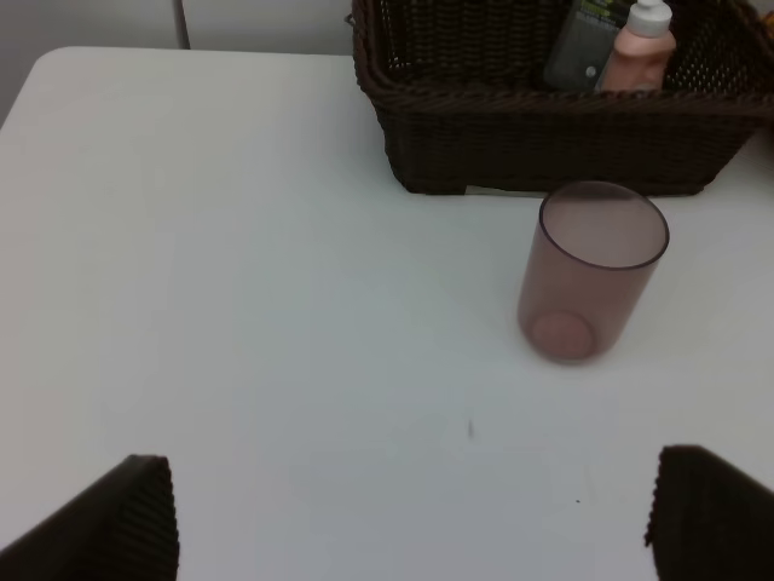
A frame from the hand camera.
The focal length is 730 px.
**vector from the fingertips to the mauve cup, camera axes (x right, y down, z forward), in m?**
0.116, -0.060, 0.301

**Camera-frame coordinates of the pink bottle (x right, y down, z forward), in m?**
0.167, -0.164, 0.493

